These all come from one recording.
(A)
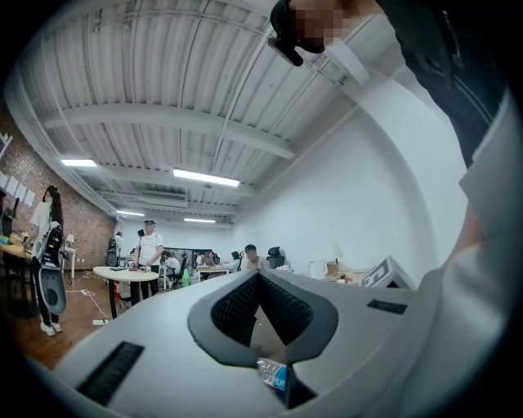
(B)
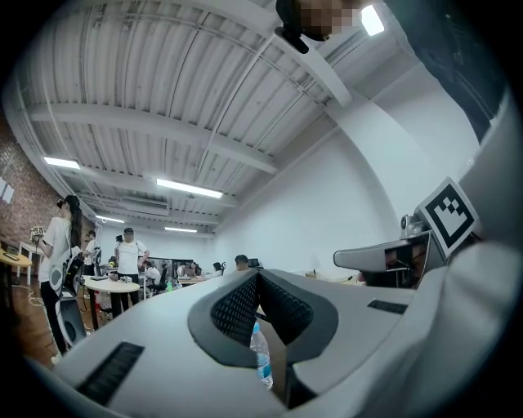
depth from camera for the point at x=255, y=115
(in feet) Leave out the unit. 5.5
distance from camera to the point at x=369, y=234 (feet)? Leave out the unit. 3.8
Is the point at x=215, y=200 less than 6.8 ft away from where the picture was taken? no
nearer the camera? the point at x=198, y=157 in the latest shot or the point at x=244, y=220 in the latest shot point at x=198, y=157 in the latest shot
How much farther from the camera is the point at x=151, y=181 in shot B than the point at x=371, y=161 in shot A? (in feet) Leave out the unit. 4.1
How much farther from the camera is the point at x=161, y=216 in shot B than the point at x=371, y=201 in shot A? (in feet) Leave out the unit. 9.4
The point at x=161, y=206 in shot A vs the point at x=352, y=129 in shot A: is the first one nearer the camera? no
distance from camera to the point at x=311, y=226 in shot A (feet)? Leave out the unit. 6.5
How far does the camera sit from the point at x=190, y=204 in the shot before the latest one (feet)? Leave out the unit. 14.5
